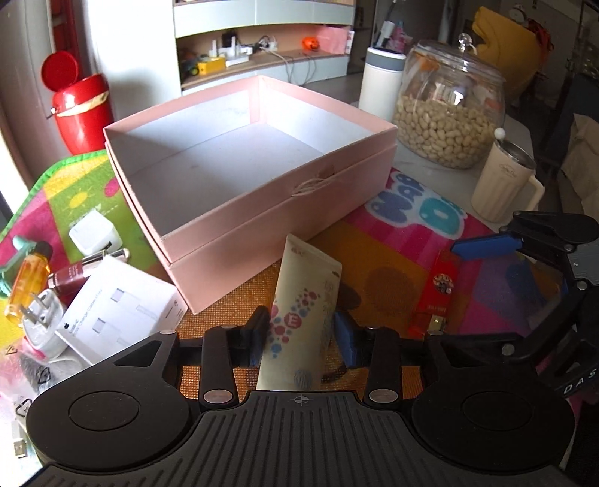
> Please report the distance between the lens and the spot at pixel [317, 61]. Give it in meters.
It's 2.024 m away.
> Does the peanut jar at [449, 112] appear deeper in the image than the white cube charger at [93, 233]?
Yes
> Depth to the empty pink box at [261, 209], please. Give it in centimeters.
I'd say 15.0 cm.
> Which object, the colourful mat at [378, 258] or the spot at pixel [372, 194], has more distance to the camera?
The spot at pixel [372, 194], it's more distant.
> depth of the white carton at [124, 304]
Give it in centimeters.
Estimated at 13.4 cm.
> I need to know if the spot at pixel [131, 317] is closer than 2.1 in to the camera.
No
